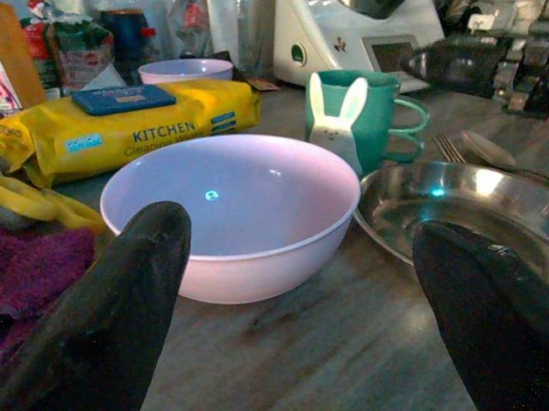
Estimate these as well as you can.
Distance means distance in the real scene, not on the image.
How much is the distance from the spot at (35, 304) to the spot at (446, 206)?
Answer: ~0.275 meters
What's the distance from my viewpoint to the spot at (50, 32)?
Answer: ~0.413 meters
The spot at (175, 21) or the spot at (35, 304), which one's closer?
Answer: The spot at (35, 304)
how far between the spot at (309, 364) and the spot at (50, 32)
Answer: ~0.475 meters
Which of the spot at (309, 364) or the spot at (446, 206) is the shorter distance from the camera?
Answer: The spot at (309, 364)
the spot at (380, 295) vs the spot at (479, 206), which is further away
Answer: The spot at (479, 206)
